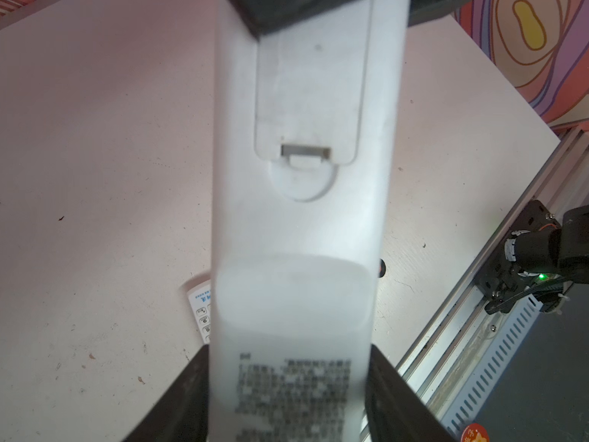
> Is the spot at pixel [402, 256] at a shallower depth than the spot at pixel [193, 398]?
Nope.
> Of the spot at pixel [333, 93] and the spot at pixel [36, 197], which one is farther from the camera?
The spot at pixel [36, 197].
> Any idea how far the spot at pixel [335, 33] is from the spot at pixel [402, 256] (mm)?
391 millimetres.
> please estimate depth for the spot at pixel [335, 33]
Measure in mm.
60 millimetres.
